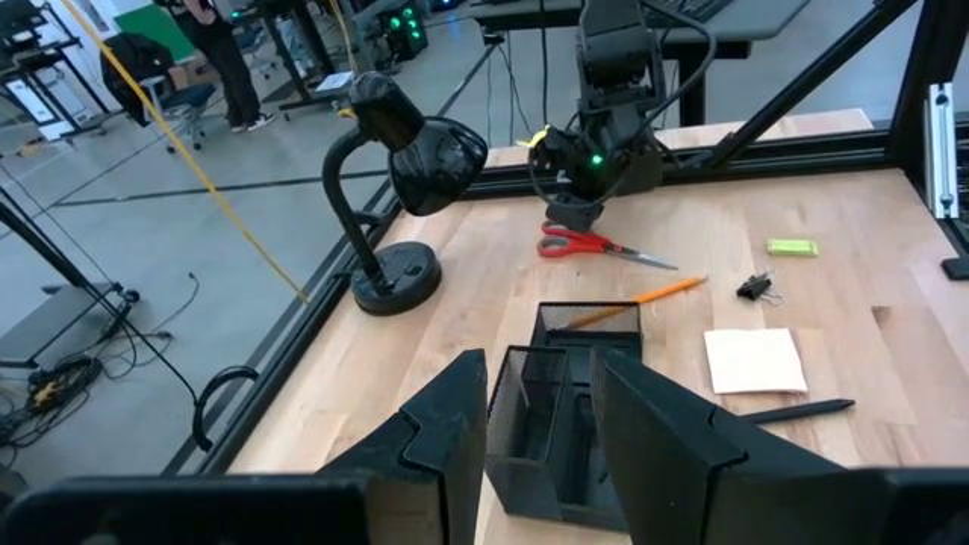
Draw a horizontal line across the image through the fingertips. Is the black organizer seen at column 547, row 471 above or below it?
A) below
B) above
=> A
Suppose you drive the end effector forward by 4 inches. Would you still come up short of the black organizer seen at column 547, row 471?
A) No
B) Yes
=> B
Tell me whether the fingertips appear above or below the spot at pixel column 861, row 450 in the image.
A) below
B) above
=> B
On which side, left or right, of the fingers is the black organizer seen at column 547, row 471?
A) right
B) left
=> A
